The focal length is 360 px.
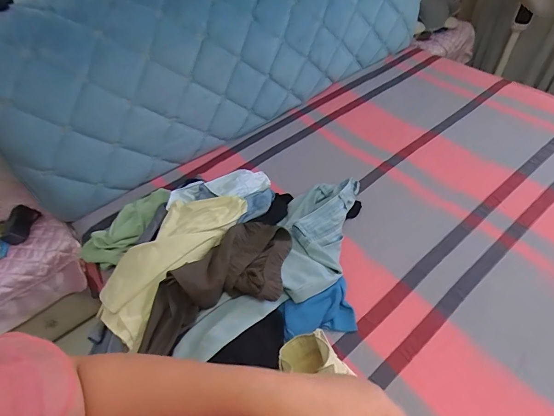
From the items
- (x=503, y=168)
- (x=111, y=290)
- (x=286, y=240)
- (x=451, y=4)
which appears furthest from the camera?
(x=451, y=4)

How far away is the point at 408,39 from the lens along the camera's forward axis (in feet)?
5.624

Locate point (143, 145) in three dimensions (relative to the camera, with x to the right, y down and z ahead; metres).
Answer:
(-0.436, -0.206, 1.166)

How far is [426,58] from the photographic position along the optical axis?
166.5 cm

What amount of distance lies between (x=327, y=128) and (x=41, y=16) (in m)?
1.017

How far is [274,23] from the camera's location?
1.260m

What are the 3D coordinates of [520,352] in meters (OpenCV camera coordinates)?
(0.580, 0.345, 0.849)

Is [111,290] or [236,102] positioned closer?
[111,290]

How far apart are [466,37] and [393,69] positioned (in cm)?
79.5

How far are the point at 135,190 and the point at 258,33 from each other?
27.32 inches

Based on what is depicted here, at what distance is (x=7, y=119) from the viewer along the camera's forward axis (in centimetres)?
101.1

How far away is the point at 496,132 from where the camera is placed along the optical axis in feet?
4.396

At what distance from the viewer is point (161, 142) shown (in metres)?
1.199

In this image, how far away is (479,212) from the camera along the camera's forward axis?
3.639 ft

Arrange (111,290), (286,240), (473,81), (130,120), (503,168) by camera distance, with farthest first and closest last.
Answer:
(473,81), (503,168), (130,120), (286,240), (111,290)

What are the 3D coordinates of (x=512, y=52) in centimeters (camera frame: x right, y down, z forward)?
(134.6, -88.9, 203.4)

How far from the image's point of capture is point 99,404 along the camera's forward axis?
11.80 inches

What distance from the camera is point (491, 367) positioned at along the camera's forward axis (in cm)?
83.0

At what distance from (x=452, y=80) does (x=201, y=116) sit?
3.756ft

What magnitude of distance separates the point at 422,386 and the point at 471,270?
35.7 cm

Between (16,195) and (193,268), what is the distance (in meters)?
0.875

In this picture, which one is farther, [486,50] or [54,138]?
[486,50]
